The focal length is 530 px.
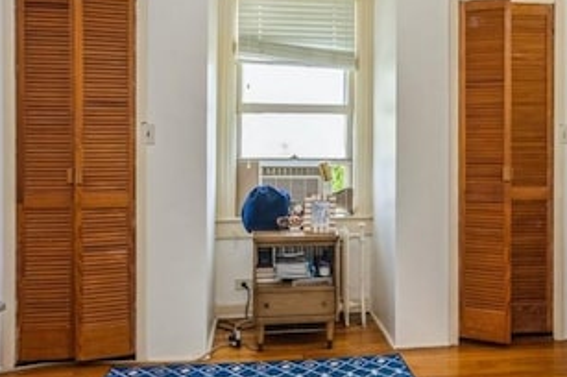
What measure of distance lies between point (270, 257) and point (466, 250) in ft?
4.27

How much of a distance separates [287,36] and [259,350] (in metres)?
2.28

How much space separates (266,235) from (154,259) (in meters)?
0.69

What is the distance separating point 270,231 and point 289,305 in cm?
48

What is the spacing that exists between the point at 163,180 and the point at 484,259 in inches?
82.2

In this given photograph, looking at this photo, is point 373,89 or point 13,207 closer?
point 13,207

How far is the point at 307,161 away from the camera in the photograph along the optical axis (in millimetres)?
4088

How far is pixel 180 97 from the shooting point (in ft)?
10.6

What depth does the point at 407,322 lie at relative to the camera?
3346 millimetres

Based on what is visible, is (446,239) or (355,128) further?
(355,128)

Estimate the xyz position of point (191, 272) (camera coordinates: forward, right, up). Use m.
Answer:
(3.27, -0.54, -0.50)

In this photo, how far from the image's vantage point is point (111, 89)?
3197mm

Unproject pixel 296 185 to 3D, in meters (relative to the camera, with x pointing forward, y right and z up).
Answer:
(4.09, 0.12, 0.03)

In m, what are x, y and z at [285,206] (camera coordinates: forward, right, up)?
(3.55, 0.03, -0.11)

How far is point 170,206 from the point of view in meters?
3.25

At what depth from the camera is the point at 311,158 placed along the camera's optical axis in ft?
13.4

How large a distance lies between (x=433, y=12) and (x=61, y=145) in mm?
2417

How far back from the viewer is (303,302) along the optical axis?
338 cm

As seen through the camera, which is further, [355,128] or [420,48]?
[355,128]

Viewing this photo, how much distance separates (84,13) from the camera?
10.3 feet

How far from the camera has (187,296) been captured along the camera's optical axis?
10.7 feet
